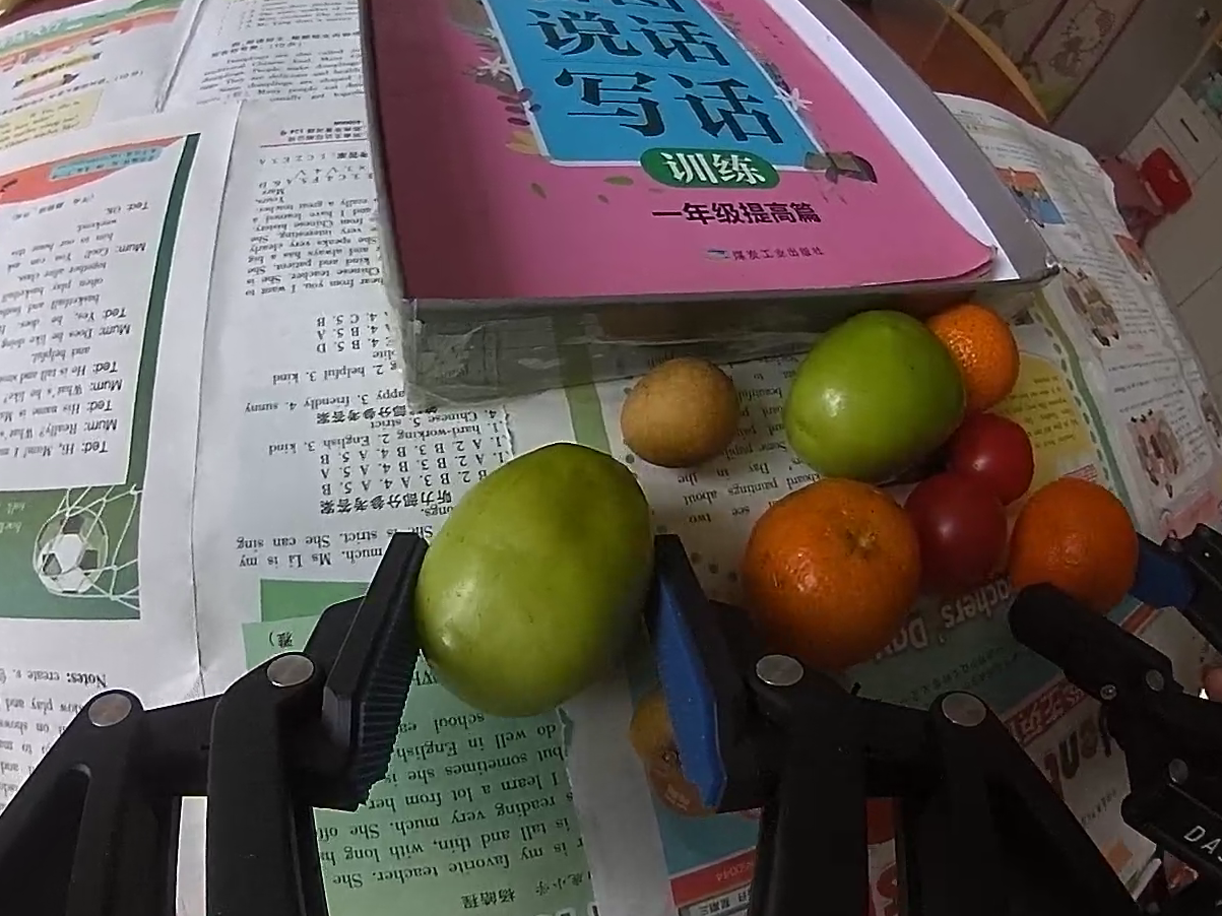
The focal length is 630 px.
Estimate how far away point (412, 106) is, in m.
0.183
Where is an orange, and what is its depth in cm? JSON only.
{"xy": [834, 558], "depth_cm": 10.9}
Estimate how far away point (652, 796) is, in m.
0.110
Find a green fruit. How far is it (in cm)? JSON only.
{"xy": [534, 576], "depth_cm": 9.5}
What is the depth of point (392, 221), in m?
0.119
